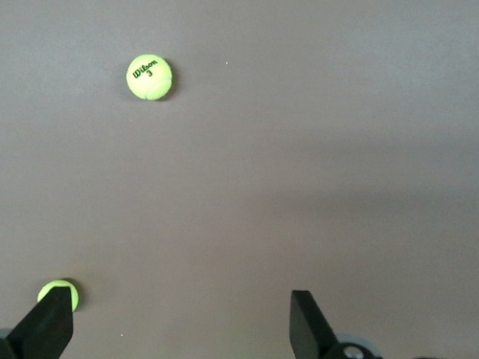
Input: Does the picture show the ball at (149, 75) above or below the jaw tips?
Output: The ball at (149, 75) appears above the jaw tips in the picture.
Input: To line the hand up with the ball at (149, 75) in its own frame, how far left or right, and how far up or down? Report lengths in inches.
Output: Go 2.8 in to the left and 6.6 in up.
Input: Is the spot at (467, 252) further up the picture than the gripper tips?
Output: Yes.
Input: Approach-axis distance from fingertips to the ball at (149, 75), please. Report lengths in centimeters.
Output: The ball at (149, 75) is 39.9 cm ahead.
